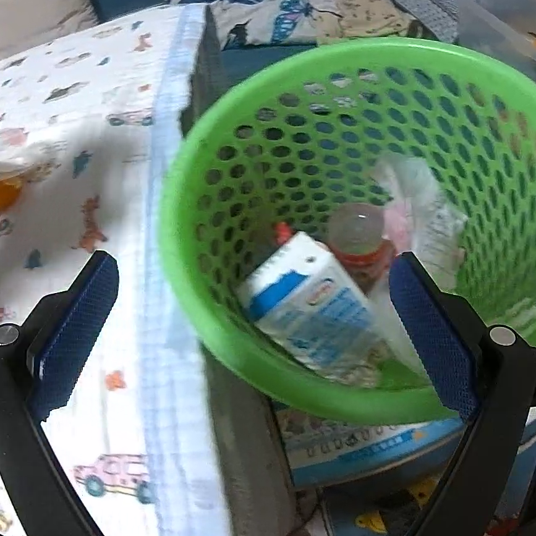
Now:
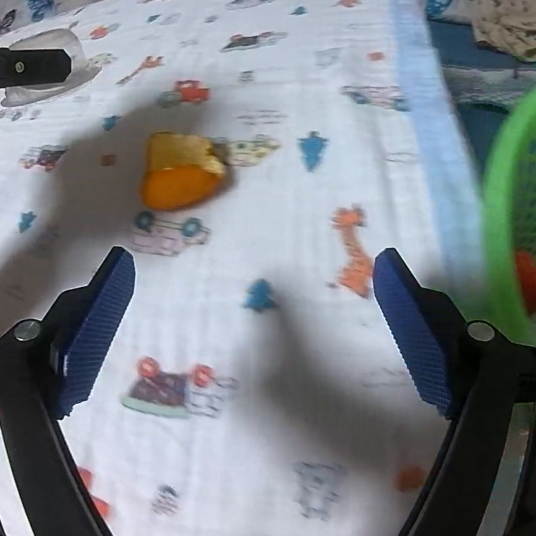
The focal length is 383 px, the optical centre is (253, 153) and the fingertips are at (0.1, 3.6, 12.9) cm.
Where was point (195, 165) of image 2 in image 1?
[0, 181]
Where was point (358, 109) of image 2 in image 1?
[117, 129]
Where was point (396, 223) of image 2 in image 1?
[121, 203]
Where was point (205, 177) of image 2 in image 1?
[12, 190]
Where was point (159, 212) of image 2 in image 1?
out of view
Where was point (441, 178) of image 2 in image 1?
[160, 168]
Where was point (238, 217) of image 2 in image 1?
[29, 214]
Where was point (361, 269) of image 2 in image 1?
[92, 235]
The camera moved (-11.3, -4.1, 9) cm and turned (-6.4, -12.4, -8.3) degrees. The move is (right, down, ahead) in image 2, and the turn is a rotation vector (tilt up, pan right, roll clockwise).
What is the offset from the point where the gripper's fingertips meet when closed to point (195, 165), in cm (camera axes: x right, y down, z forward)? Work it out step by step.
Same point in image 1: (0, 181)
Lens distortion: too large to triangulate
Depth ≈ 20.9 cm
Right of the camera = (x - centre x) * depth / focal length = (195 - 253) * 20.9 / 383 = -3.2 cm
Down from the camera = (y - centre y) * depth / focal length = (165 - 153) * 20.9 / 383 = 0.7 cm
From the fingertips = (right, down, depth) - fingertips = (-3.2, 0.7, 20.9) - (0.1, 3.6, 12.9) = (-3.3, -2.9, 8.0) cm
Would the fingertips close on that exact spot? no
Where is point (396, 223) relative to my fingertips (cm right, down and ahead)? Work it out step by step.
Same point in image 1: (121, 203)
Lens distortion: too large to triangulate
Depth ≈ 18.7 cm
Right of the camera ≈ 7.5 cm
Down from the camera ≈ 3.7 cm
From the fingertips = (right, down, depth) - fingertips = (7.5, 3.7, 18.7) - (0.1, 3.6, 12.9) = (7.4, 0.1, 5.8) cm
Would the fingertips close on that exact spot? no
